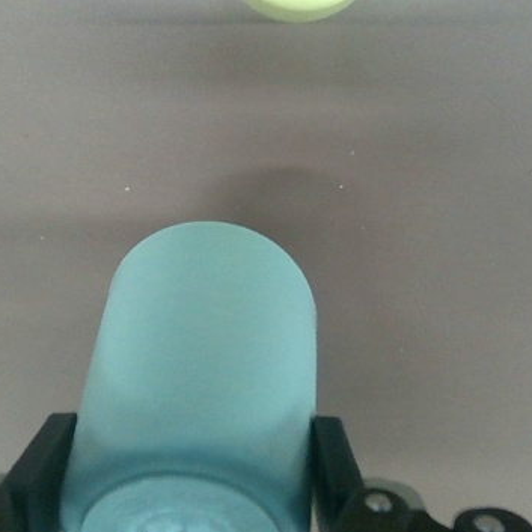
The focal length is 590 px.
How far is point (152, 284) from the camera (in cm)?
17.0
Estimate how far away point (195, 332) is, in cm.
14.8
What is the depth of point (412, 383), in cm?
34.2
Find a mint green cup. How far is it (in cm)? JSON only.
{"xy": [189, 484], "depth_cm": 11.9}
